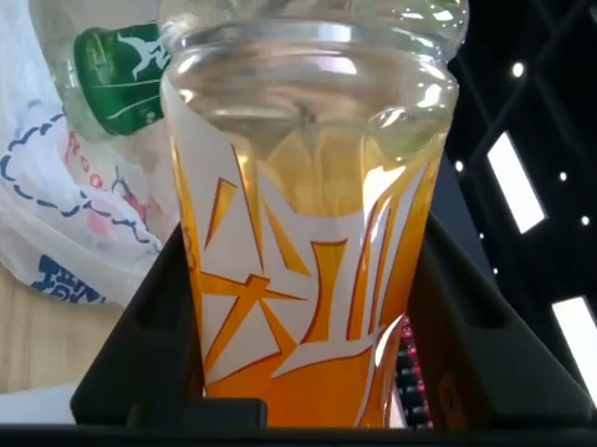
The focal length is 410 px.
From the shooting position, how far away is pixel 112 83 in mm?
240

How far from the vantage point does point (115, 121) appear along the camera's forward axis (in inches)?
10.00

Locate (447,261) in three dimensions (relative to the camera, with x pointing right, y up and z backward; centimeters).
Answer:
(3.5, -0.9, -9.8)

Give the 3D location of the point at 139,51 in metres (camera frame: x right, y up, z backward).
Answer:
(-0.097, 0.104, -0.239)

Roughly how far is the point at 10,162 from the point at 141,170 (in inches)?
7.88

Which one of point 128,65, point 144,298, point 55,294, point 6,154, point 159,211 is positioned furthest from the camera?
point 159,211

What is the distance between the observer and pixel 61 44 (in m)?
0.240

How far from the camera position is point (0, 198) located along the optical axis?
5.41 inches

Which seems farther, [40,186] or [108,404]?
[40,186]

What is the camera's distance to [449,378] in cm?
7.9

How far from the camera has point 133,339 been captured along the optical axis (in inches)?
2.90

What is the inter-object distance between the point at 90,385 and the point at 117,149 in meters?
0.271

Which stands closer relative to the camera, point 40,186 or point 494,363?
point 494,363

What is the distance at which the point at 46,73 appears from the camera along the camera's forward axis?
0.568ft

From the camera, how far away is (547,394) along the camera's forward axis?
0.221 feet

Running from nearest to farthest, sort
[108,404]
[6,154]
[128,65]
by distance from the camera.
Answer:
[108,404]
[6,154]
[128,65]

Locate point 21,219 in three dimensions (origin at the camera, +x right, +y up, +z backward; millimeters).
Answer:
(-103, 2, -145)

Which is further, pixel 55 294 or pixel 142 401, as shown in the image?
pixel 55 294

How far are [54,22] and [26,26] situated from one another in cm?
8.7

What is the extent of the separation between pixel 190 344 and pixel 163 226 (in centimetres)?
27.6

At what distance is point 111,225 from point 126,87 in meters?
0.117

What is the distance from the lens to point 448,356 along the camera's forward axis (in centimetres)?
8.0

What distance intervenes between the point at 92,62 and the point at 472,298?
0.247 metres
